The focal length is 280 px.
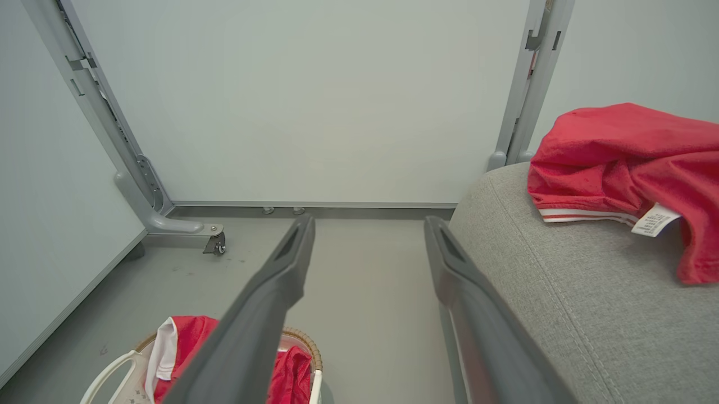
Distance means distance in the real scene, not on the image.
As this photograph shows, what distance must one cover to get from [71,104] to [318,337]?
27.55 inches

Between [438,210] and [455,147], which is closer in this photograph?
[455,147]

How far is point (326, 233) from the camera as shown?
810mm

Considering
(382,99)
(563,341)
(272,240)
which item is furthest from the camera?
(272,240)

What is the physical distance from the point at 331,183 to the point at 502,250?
522mm

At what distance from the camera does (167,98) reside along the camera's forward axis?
65.9 cm

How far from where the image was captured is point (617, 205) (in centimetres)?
25.1

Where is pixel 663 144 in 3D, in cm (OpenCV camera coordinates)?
(26.9, -5.0, 23.0)

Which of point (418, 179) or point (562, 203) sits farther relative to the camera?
point (418, 179)

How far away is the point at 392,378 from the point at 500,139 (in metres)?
0.570

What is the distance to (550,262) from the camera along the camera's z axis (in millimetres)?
268

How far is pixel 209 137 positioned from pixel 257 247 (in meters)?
0.322

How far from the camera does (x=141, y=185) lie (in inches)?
30.11

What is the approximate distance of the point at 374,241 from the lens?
0.772 metres

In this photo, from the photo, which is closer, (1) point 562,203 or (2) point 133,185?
(1) point 562,203

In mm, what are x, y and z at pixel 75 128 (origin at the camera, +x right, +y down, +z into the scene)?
(-594, -153, 548)

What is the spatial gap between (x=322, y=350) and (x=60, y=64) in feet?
2.532

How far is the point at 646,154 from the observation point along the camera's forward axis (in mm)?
237

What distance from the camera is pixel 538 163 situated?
314 mm

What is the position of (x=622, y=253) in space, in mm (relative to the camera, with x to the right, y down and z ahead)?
(242, 49, 245)

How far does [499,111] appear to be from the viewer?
62.4cm

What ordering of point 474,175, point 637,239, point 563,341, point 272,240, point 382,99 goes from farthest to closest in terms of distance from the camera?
1. point 272,240
2. point 474,175
3. point 382,99
4. point 637,239
5. point 563,341

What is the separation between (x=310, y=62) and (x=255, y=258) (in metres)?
0.512
